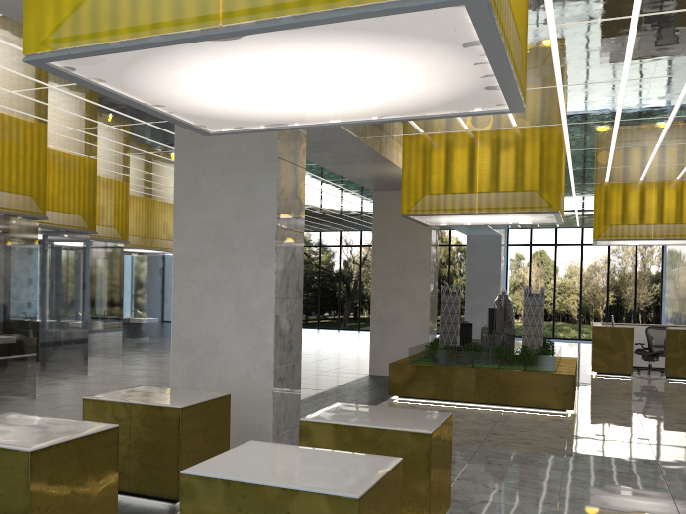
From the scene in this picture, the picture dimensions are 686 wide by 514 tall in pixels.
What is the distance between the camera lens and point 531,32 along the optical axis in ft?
40.5

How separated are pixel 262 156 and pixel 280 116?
413 centimetres

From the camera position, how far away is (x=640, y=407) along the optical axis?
2129 centimetres

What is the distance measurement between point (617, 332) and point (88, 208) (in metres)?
16.7

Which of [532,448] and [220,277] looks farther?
[532,448]

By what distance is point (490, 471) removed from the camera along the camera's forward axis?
12739 mm

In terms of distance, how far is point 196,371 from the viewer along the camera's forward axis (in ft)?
41.1

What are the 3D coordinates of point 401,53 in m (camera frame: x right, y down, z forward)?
(0.37, -1.40, 6.30)

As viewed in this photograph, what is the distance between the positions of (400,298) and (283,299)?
44.0 feet

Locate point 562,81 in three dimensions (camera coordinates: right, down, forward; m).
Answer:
(3.33, -2.78, 15.33)

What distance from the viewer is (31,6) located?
5.83 meters

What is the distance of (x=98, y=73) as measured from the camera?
251 inches

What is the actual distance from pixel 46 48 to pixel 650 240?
1022 inches

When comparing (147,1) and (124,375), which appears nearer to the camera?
(147,1)

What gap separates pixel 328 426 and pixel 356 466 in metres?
2.16

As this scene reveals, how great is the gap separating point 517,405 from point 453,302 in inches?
138

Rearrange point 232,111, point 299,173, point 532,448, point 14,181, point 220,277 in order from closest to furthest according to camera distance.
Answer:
point 232,111, point 220,277, point 299,173, point 532,448, point 14,181

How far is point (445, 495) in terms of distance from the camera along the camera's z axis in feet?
31.8

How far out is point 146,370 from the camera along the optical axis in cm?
2403

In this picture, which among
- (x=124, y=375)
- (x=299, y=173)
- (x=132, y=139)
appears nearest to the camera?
(x=299, y=173)

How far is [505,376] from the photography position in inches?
773

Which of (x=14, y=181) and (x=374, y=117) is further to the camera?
(x=14, y=181)

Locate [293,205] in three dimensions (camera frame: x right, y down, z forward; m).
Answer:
(-0.73, -0.78, 13.09)
